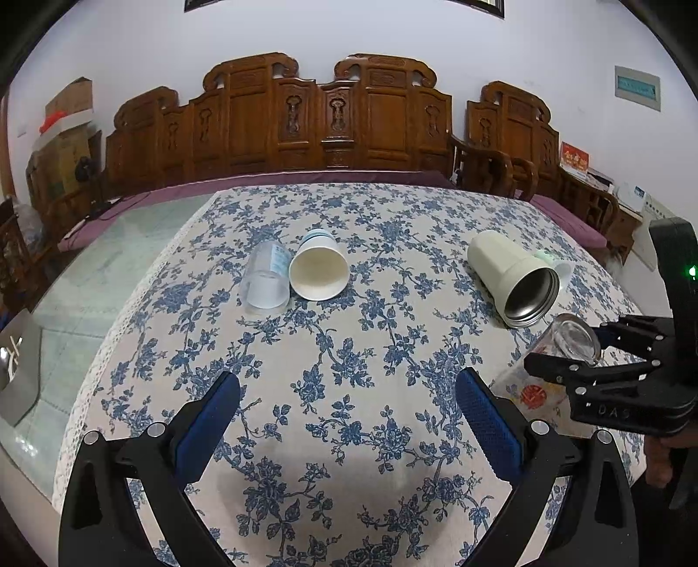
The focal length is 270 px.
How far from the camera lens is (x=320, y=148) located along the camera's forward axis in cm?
118.3

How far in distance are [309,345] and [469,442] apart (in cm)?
18.4

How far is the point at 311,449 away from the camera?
189 millimetres

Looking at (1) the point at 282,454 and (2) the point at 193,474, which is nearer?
(2) the point at 193,474

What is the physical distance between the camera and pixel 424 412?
0.215 meters

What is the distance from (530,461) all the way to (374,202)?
1.949 feet

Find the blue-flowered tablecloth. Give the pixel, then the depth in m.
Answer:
(349,349), 0.271 m

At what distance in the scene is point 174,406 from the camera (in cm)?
20.2

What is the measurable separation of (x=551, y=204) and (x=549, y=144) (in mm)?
479

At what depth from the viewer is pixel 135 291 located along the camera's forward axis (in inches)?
12.89

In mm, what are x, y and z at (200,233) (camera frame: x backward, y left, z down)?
(-462, 294, -125)

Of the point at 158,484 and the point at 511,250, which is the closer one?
the point at 158,484

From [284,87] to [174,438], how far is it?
147.5 cm

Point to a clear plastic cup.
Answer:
(264, 279)

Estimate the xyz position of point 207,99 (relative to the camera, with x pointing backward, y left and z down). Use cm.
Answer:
(-99.1, 75.1, -104.9)

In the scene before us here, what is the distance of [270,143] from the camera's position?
115.4cm

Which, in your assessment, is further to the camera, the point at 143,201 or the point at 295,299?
the point at 143,201

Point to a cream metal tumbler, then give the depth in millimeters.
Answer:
[515, 279], 256 millimeters

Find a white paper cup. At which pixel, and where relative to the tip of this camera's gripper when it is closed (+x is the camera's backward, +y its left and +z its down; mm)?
[318, 271], offset (-178, 35, -64)

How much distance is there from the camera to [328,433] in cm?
20.1

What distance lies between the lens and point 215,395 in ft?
0.291
